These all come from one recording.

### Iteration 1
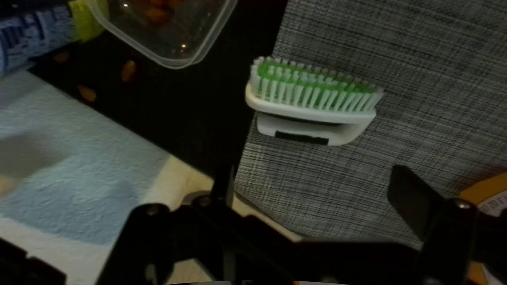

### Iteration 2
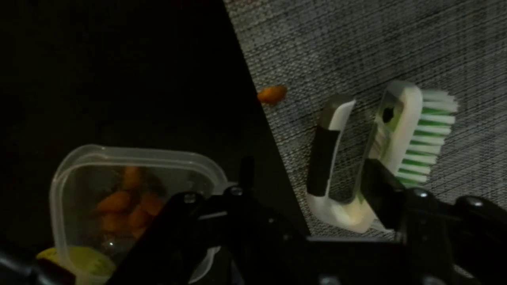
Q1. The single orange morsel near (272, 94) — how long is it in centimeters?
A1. 1.8 cm

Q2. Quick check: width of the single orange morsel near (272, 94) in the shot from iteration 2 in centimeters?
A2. 1.2 cm

